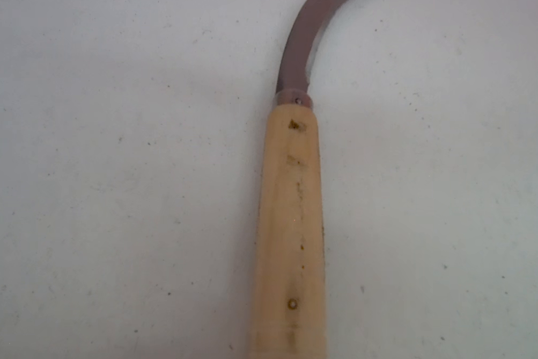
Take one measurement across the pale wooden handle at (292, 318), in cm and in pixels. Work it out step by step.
True size ≈ 2.1 cm
Edges: (251, 318), (325, 318)
Size in pixels = 325 − 251 = 74 px
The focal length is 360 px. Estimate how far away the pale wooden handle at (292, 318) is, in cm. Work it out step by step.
Depth = focal length × true size ÷ size in pixels = 360 × 2.1 ÷ 74 = 10.2 cm
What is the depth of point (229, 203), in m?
0.136
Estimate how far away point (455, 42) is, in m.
0.201
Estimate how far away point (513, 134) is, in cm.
17.7
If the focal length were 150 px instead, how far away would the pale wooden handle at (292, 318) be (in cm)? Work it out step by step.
Depth = focal length × true size ÷ size in pixels = 150 × 2.1 ÷ 74 = 4.3 cm
